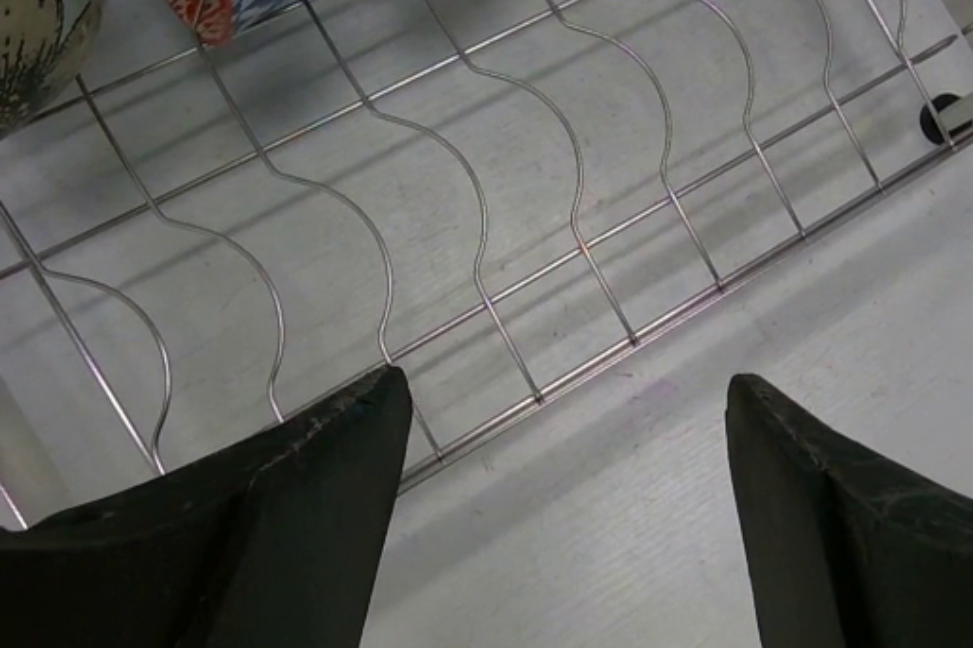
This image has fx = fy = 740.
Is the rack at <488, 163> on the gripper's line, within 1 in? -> no
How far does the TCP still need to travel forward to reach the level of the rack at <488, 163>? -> That'd be 0.155 m.
